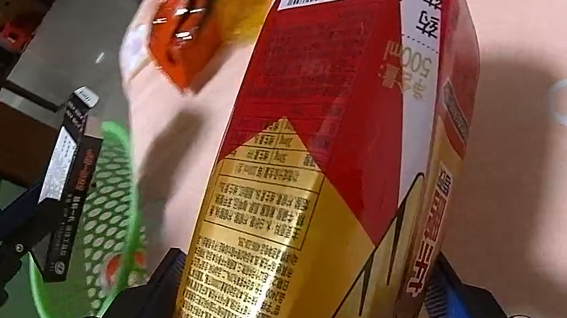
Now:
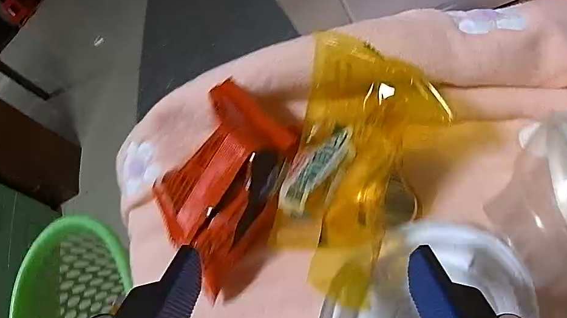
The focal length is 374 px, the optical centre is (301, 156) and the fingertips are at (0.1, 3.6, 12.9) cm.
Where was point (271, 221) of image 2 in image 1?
[220, 23]
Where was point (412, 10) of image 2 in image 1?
out of view
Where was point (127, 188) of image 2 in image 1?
[129, 66]
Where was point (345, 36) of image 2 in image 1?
out of view
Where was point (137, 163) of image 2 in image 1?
[136, 43]
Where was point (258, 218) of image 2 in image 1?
[211, 18]
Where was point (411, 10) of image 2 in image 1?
out of view
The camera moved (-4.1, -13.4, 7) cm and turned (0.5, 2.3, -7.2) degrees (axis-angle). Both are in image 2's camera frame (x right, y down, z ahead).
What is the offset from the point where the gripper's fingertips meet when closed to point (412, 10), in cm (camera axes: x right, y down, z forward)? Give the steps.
Same point in image 1: out of view, so can't triangulate
Depth by eye ≈ 17.7 cm
Right of the camera ≈ 5.7 cm
Down from the camera ≈ -7.6 cm
From the fingertips = (right, down, depth) − fingertips = (5.7, -7.6, 17.7) − (0.1, 3.6, 12.9) = (5.6, -11.2, 4.8) cm
If I closed now, would that point be between the fingertips? no
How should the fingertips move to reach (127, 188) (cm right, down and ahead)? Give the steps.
Same point in image 1: (129, 66)
Lens distortion: too large to triangulate
Depth by eye ≈ 26.2 cm
Right of the camera ≈ -13.3 cm
Down from the camera ≈ 2.5 cm
From the fingertips = (right, down, depth) − fingertips = (-13.3, 2.5, 26.2) − (0.1, 3.6, 12.9) = (-13.4, -1.1, 13.3) cm
If I closed now, would that point be between the fingertips? no
